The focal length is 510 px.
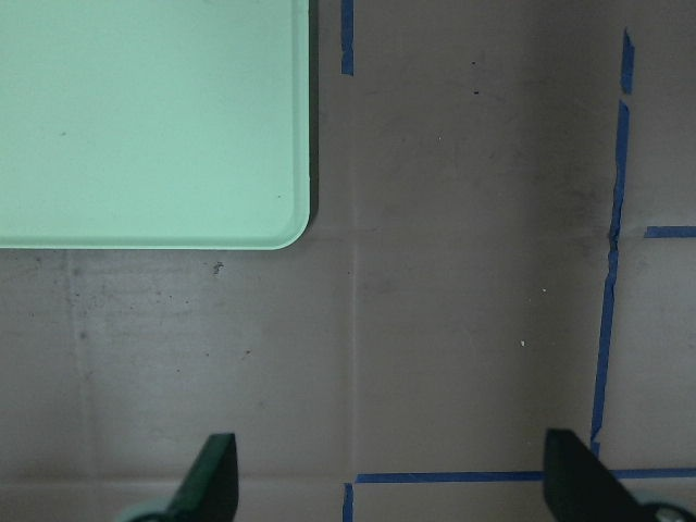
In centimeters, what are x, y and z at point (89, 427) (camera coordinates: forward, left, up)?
(47.5, 24.5, -15.6)

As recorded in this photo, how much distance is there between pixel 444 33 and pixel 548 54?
9.0 cm

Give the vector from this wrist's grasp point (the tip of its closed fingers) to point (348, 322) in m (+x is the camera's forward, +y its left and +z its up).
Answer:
(0.301, 0.013, 0.003)

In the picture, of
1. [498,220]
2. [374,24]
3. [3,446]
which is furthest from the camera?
[3,446]

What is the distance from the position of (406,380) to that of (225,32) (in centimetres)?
34.2

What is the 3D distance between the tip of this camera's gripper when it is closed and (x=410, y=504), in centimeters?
38.7

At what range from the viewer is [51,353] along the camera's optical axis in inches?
18.12

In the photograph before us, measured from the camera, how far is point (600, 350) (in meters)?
0.472

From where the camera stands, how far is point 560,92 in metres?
0.427

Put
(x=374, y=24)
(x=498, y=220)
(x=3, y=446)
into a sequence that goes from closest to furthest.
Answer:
(x=374, y=24), (x=498, y=220), (x=3, y=446)

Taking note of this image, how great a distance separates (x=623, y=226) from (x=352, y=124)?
0.845 ft

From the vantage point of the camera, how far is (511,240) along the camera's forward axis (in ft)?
1.478

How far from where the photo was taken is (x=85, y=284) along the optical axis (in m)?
0.449

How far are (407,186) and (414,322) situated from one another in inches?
4.87

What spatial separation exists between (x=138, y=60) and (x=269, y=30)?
110 mm

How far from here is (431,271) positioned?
454mm

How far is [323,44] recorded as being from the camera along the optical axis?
416 millimetres

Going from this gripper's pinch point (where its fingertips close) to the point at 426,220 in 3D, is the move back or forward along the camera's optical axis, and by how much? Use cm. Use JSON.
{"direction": "forward", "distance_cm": 28.5}

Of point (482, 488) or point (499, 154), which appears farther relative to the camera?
point (482, 488)

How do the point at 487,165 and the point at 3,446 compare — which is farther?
the point at 3,446

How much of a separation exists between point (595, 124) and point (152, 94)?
37.5 cm

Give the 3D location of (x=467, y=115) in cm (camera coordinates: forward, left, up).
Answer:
(42.9, -10.0, 12.5)

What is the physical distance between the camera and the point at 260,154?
1.415 feet

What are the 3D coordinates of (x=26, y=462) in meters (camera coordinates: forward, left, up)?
(0.480, 0.309, -0.191)

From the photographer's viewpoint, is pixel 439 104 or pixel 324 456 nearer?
pixel 439 104

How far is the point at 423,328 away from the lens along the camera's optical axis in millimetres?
465

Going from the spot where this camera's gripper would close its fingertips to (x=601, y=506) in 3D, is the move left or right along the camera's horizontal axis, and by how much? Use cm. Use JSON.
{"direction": "right", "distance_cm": 4.4}
